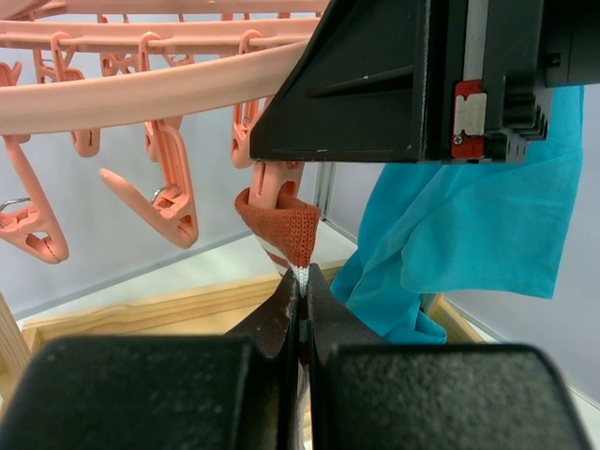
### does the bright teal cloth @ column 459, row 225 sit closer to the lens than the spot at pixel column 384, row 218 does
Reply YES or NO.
YES

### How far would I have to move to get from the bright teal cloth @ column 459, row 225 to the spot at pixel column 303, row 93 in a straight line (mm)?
261

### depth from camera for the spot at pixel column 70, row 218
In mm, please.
535

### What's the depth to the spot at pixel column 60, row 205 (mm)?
518

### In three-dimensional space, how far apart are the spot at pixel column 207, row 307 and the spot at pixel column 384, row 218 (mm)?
307

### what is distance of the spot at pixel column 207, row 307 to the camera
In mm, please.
547

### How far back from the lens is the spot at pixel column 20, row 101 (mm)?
115

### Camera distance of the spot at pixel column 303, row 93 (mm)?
128

